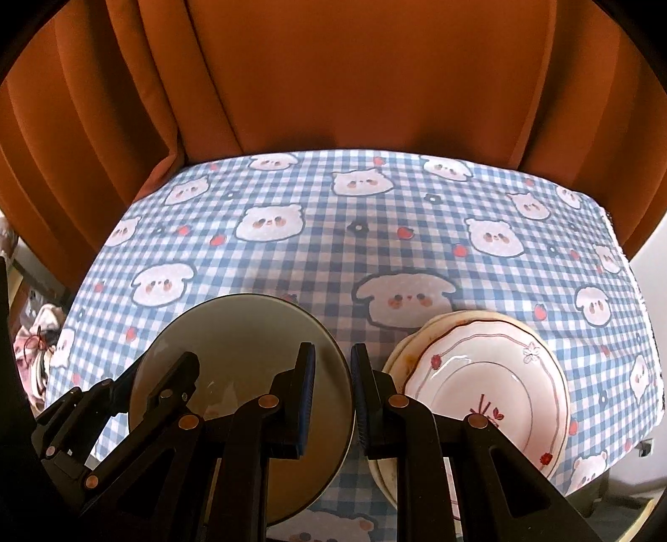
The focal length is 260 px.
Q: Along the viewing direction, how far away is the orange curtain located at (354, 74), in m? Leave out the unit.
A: 0.338
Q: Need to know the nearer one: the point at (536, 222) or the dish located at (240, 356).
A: dish located at (240, 356)
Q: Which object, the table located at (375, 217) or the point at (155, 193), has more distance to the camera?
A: point at (155, 193)
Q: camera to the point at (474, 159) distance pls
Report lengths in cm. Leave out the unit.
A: 44.3
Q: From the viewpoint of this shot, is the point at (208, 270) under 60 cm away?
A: Yes.
